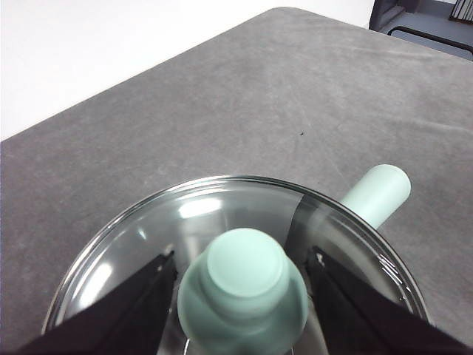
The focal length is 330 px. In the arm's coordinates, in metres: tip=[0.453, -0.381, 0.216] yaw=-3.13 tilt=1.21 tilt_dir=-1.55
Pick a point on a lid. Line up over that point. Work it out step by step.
Lid: at (179, 218)
Spot straight below the gripper: (244, 258)
Offset right in the image: about -0.036 m
Offset up in the image: about 0.053 m
Image right, in the arm's axes = (cos(yaw), sin(yaw)) = (cos(-3.13), sin(-3.13)) = (-1.000, -0.012)
Image up, in the arm's axes = (-sin(yaw), cos(yaw)) = (0.012, -1.000)
Move = offset right * image right + offset up * image up = -0.036 * (-1.000, -0.012) + 0.053 * (0.012, -1.000) = (0.037, -0.053) m
Target = tip + move = (0.453, -0.381) + (0.037, -0.053) = (0.490, -0.434) m
Length of the move = sqrt(0.037^2 + (-0.053)^2) = 0.065 m
Lined up already (within 0.02 m)? 0.065 >= 0.02, so no
